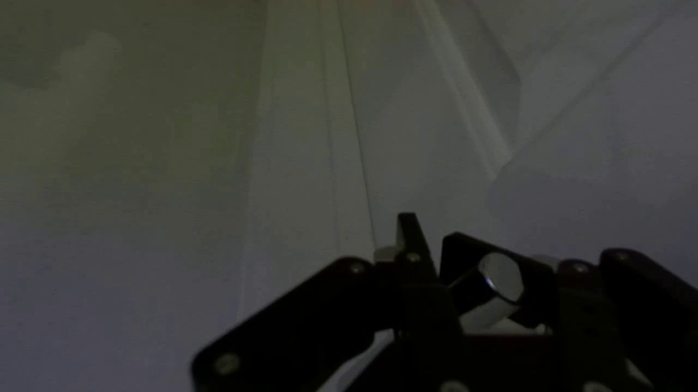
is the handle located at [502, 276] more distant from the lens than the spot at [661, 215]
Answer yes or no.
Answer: No.
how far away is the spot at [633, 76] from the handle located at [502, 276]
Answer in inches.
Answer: They're about 5.1 inches apart.
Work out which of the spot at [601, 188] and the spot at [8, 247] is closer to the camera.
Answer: Closer: the spot at [601, 188]
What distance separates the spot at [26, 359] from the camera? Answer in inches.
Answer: The camera is 11.2 inches from the spot at [26, 359].
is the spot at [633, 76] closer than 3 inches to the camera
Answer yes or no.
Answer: No.
